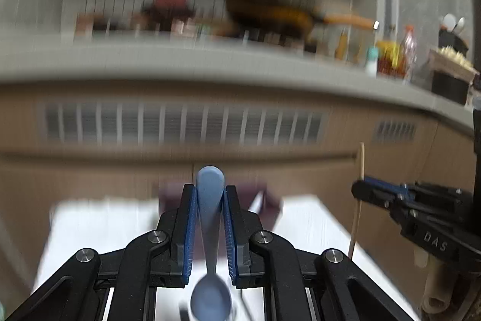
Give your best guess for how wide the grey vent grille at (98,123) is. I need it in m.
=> 0.070 m
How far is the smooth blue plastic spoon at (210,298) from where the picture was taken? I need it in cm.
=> 13.4 cm
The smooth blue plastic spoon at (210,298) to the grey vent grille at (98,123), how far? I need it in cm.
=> 33.9 cm
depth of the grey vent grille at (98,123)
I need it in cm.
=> 38.0 cm
